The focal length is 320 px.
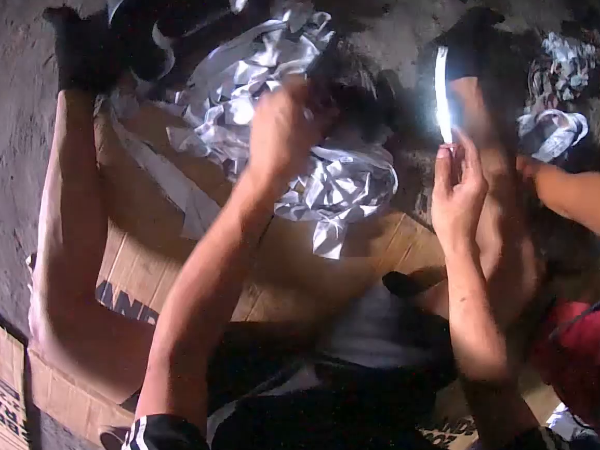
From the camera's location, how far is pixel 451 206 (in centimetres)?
36.7

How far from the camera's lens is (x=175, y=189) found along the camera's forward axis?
0.511 meters

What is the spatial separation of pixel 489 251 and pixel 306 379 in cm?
36.1

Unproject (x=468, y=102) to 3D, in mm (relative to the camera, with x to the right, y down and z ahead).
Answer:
(311, -230, 505)

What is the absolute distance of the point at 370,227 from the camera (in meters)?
0.566

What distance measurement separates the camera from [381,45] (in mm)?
547

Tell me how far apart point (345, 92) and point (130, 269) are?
1.674 feet

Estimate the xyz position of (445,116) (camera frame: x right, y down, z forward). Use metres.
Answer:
(0.196, -0.150, 0.386)

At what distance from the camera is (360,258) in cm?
57.2

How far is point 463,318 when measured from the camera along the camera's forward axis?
0.368m

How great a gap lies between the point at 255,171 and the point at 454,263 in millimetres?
274

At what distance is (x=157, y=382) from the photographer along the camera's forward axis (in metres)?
0.269

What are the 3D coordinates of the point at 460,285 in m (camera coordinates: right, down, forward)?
(0.207, 0.080, 0.373)

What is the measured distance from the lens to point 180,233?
20.60 inches

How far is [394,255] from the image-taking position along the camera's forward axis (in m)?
0.586
